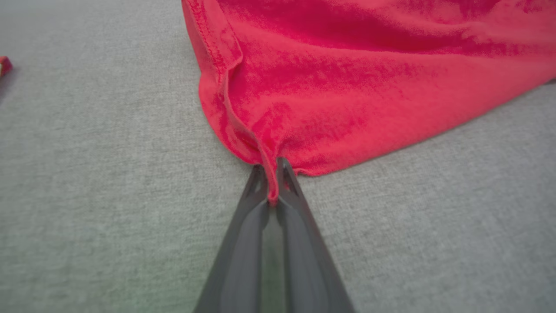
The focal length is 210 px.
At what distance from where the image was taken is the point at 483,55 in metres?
0.135

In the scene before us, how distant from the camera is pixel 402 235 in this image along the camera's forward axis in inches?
3.37

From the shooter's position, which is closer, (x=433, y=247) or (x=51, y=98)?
(x=433, y=247)

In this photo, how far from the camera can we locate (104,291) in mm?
75

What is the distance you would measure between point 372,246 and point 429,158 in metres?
0.055

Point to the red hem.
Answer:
[273,182]

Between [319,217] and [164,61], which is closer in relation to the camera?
[319,217]

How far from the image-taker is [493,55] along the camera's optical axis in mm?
135

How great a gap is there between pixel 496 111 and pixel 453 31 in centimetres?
5.7

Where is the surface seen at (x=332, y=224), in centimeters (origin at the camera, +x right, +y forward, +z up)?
(2.3, 8.7, -3.1)

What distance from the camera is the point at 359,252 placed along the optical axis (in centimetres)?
8.2

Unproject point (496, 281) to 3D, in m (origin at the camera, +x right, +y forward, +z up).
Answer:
(0.087, 0.078, -0.052)

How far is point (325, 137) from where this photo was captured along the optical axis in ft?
0.350

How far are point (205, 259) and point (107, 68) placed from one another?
144mm

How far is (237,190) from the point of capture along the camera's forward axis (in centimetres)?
9.3

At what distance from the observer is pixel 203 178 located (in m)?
0.096

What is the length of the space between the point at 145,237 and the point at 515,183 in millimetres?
171

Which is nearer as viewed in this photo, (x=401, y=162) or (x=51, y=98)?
(x=401, y=162)
